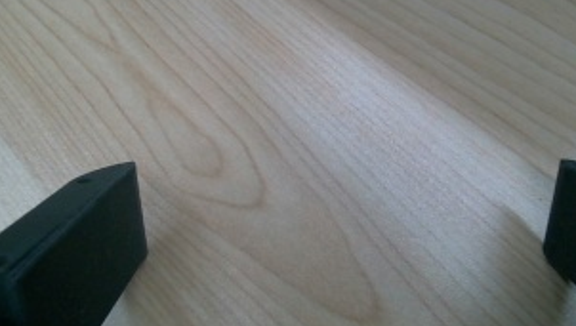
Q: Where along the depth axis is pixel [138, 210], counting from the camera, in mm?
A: 79
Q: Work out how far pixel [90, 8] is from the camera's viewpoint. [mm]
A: 126
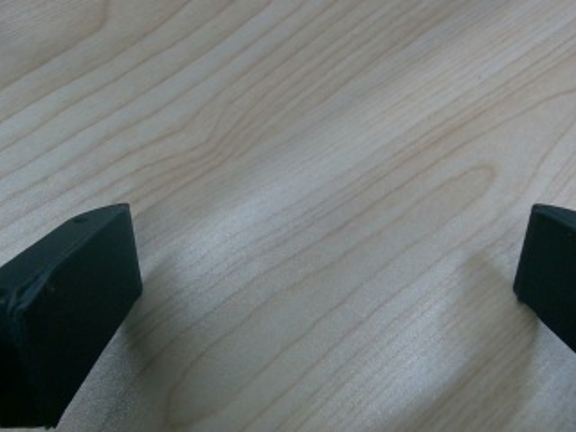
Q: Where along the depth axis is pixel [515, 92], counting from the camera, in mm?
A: 115
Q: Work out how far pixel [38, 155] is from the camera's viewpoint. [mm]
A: 106
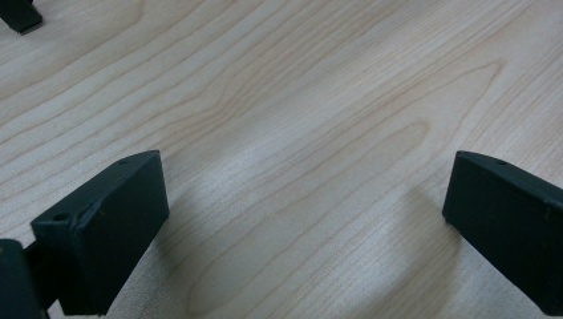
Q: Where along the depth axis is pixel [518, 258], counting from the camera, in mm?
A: 65
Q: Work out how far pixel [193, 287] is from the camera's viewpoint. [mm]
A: 87
